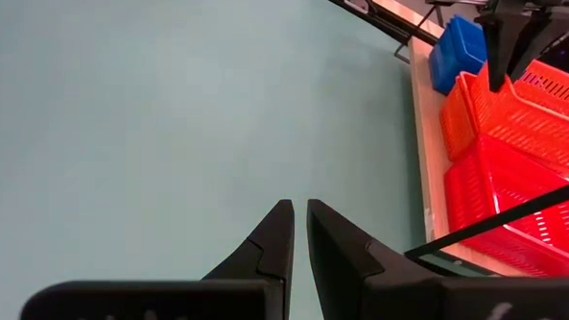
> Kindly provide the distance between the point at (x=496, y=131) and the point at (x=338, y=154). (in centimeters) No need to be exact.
17 cm
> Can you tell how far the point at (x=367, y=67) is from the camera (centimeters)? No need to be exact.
53 cm
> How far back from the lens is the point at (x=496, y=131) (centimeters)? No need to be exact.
34 cm
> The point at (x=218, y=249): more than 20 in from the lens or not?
no
